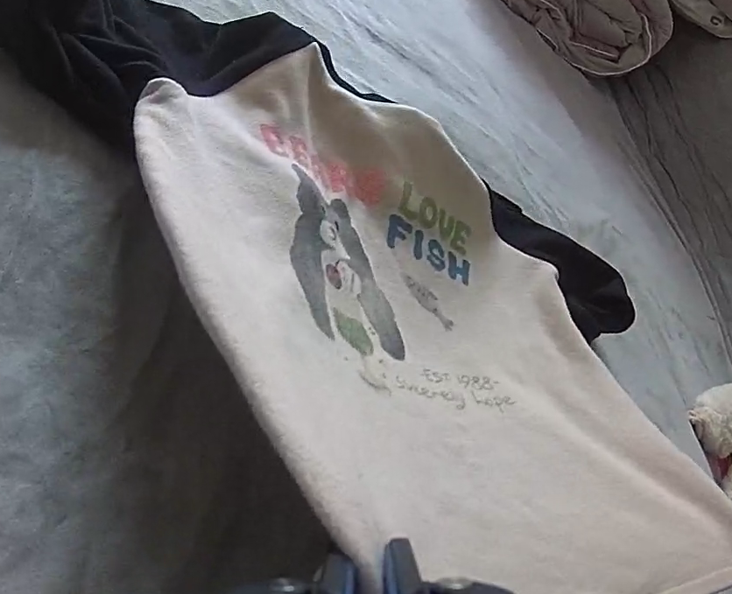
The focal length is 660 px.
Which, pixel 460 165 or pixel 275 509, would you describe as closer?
pixel 275 509

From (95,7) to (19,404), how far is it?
0.787 feet

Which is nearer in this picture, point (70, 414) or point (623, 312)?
point (70, 414)

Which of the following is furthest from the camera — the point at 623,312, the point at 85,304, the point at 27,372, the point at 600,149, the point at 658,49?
the point at 658,49

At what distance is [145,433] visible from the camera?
0.255 metres

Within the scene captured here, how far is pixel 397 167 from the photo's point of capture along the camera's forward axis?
0.468 metres

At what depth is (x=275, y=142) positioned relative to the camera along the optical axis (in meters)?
0.390

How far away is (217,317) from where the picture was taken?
0.657 ft

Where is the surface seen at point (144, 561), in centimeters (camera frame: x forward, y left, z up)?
(22.4, 8.6, -9.9)

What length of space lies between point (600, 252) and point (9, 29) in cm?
67.6

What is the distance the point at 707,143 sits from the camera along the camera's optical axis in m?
1.162

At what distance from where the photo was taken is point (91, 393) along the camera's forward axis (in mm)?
249

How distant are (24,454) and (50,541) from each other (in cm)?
3.4

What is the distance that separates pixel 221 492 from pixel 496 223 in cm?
36.3

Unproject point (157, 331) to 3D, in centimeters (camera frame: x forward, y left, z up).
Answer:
(28.6, 9.5, -1.4)

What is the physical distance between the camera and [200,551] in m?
0.243

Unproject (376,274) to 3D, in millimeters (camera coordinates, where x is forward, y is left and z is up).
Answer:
(395, -7, 14)

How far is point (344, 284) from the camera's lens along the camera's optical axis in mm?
356

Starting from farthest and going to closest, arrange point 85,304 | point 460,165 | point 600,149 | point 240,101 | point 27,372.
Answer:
point 600,149
point 460,165
point 240,101
point 85,304
point 27,372

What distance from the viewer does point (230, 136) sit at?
1.112ft

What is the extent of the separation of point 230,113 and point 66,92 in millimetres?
97

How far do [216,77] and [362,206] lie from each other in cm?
13.0

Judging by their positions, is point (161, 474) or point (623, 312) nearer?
point (161, 474)
